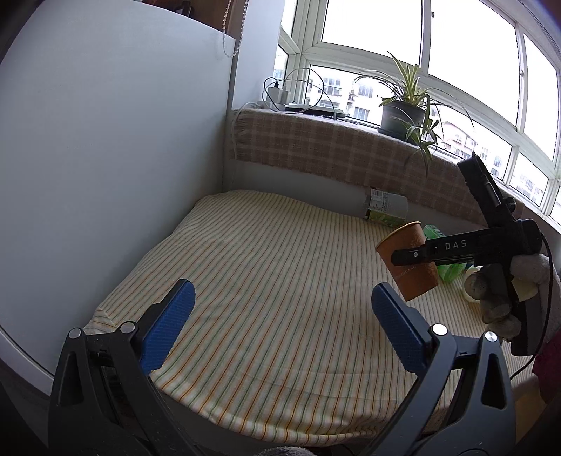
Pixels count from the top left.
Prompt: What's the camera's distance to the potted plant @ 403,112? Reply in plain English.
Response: The range from the camera to the potted plant @ 403,112 is 48.4 cm.

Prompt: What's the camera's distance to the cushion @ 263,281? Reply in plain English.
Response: The range from the camera to the cushion @ 263,281 is 27.6 cm.

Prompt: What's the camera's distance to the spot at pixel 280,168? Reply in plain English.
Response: The range from the camera to the spot at pixel 280,168 is 53.0 cm.

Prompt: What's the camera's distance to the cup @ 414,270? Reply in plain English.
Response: The range from the camera to the cup @ 414,270 is 21.4 cm.

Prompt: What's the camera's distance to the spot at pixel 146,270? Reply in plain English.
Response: The range from the camera to the spot at pixel 146,270 is 24.7 cm.

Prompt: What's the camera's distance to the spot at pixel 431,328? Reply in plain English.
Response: The range from the camera to the spot at pixel 431,328 is 6.0 cm.

